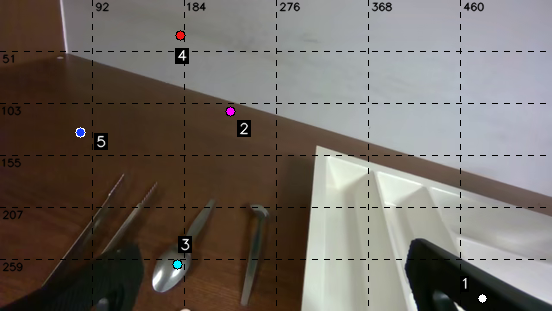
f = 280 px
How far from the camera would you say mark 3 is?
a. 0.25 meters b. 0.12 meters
a
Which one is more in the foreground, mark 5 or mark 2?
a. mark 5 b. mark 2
a
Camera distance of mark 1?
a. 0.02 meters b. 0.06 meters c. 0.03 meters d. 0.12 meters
b
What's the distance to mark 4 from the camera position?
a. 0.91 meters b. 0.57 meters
b
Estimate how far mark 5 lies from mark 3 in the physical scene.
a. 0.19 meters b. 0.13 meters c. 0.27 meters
c
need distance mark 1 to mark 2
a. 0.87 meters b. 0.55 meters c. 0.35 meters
b
